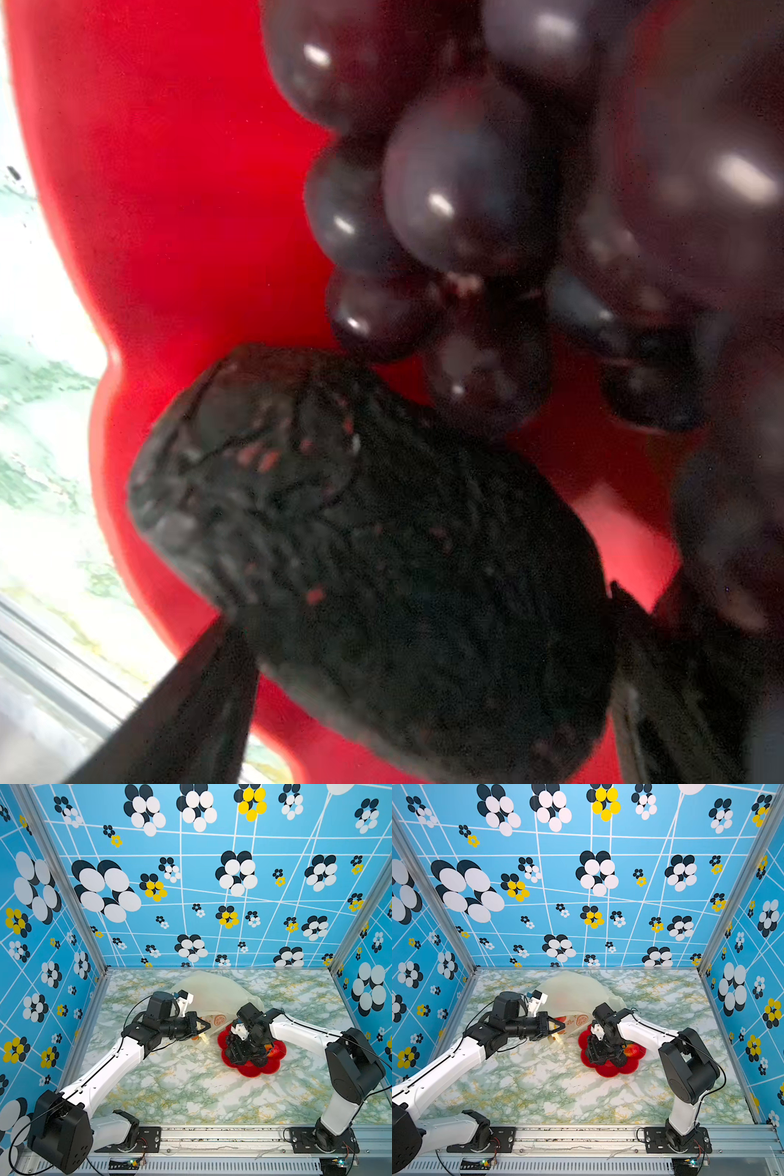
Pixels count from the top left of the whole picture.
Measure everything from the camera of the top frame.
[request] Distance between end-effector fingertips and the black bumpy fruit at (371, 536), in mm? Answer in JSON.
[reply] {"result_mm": 37}
